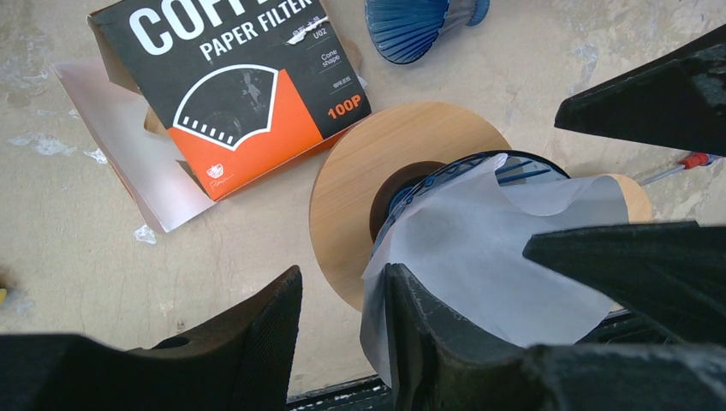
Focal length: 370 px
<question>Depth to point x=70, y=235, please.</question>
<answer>Around 11.1 in.</answer>
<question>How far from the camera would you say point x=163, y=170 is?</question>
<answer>Around 10.5 in.</answer>
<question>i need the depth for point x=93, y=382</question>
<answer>Around 1.3 in.</answer>
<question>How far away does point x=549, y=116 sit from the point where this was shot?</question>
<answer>Around 14.0 in.</answer>
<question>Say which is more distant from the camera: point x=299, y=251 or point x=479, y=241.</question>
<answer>Point x=299, y=251.</answer>
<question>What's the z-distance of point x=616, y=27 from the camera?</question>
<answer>Around 13.9 in.</answer>
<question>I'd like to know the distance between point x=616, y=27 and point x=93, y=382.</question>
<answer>Around 18.1 in.</answer>
